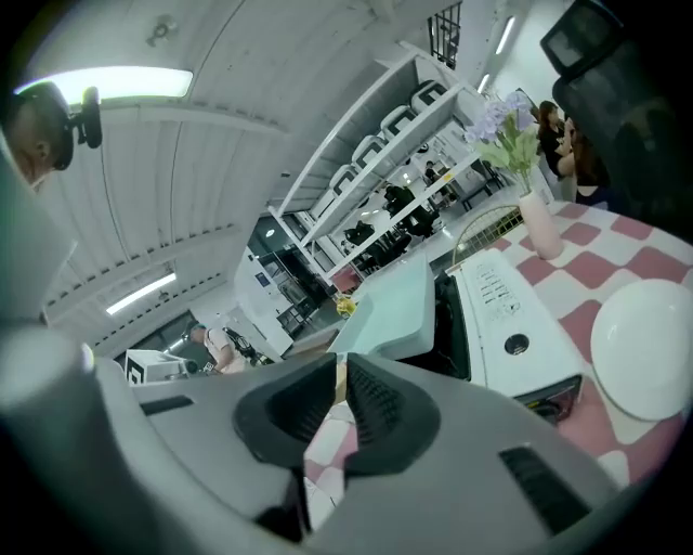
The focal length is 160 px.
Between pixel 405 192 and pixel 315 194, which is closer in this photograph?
pixel 315 194

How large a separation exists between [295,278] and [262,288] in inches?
43.64

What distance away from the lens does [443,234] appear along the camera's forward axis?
51.60 inches

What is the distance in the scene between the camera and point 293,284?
17.120 feet

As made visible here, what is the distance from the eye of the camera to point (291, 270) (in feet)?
17.619

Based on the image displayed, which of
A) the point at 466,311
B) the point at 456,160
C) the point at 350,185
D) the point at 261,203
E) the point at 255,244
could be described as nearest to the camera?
the point at 466,311

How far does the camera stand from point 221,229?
8.339 ft

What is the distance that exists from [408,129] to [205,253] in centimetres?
368.0

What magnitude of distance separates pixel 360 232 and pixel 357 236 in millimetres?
166

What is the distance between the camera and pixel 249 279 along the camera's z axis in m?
4.540

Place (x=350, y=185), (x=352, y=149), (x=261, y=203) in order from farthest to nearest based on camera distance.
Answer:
(x=261, y=203) > (x=352, y=149) > (x=350, y=185)

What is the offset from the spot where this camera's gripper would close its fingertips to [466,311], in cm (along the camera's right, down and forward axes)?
(17.0, -0.5, 8.4)

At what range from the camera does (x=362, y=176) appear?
113.3 cm

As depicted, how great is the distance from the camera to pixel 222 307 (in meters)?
3.769

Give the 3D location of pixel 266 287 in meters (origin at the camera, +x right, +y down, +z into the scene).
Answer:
(-2.409, 0.366, 4.762)

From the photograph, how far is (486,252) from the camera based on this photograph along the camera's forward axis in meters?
0.246

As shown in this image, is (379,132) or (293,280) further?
(293,280)

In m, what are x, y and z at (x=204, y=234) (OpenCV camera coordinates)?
(-2.419, -0.707, 2.262)

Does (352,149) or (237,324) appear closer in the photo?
(352,149)

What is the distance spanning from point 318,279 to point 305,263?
0.706 meters

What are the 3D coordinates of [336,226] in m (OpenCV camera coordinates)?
(-0.115, -0.629, 2.017)

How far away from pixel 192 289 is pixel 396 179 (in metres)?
7.507

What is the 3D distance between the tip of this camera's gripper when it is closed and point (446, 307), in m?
0.209

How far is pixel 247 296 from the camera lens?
4.316 m

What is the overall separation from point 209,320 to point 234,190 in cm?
336.4

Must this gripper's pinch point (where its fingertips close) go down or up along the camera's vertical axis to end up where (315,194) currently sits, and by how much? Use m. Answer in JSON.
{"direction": "up", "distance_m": 1.022}

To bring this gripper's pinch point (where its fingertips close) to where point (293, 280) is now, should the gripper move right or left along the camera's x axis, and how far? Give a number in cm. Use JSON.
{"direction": "left", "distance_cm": 168.4}
